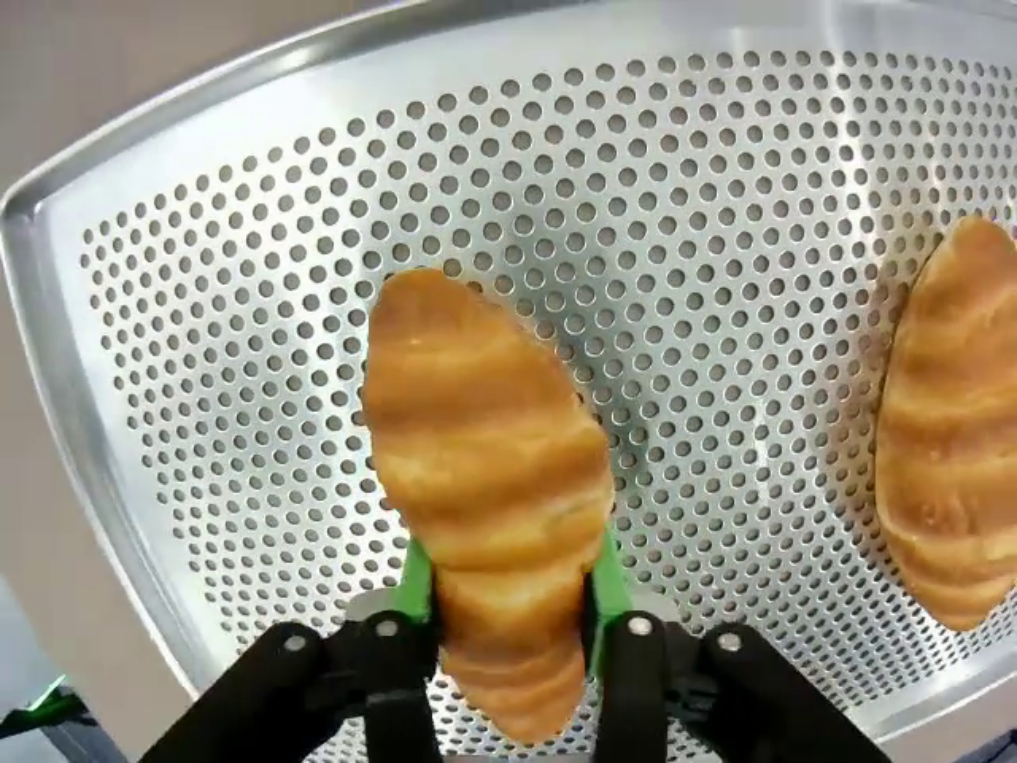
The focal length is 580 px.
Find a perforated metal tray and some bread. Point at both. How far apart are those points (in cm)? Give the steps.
Perforated metal tray: pixel (707, 191), depth ≈ 13.9 cm
Bread: pixel (493, 464), depth ≈ 11.3 cm
Difference across the image ≈ 8.6 cm
Depth difference = 13.9 - 11.3 = 2.6 cm
Straight-line distance = √(difference across the image² + depth difference²) = √(8.6² + 2.6²) = 9.0 cm
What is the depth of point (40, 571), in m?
0.19
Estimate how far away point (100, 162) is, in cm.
13.6
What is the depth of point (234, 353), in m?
0.15
